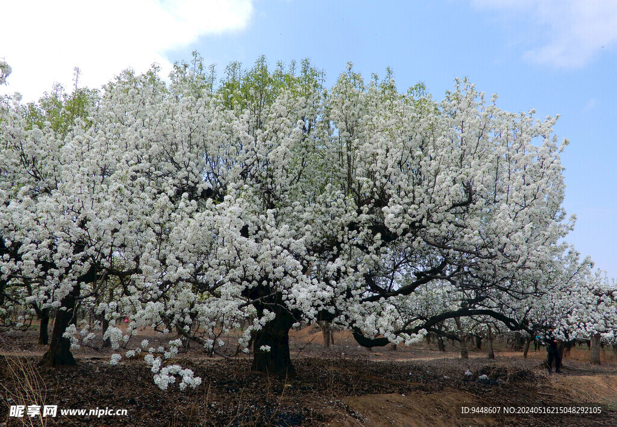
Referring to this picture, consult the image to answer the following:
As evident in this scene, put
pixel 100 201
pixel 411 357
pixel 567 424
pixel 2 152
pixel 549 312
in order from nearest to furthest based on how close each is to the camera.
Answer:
pixel 100 201
pixel 2 152
pixel 567 424
pixel 549 312
pixel 411 357

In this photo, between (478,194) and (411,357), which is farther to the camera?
(411,357)

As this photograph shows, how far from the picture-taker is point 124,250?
10.4 m

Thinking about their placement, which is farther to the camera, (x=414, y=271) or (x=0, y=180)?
(x=414, y=271)

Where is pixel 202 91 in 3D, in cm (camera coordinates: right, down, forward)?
(-445, -514, 1661)

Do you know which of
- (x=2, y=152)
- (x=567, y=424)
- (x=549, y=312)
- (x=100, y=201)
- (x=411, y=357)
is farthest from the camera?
(x=411, y=357)

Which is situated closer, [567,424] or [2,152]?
[2,152]

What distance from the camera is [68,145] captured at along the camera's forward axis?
11.4 m

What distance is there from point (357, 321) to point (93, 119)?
1289cm

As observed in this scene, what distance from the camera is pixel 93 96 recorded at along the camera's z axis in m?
18.0

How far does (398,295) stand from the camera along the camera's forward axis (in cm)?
1670

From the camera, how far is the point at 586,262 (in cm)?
1706

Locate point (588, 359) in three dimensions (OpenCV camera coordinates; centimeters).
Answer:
(3321, 1723, 4672)

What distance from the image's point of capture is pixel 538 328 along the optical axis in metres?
18.4

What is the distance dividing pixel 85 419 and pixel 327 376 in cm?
1066

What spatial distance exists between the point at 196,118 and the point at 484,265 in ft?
38.7

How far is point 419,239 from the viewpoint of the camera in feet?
46.5

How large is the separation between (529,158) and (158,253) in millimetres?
12704

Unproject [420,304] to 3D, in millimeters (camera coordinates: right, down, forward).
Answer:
(6778, 5470, 23797)

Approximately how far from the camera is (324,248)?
631 inches

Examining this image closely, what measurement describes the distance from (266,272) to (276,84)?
881cm

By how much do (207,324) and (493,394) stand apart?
15014 millimetres

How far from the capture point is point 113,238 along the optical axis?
10.1 m
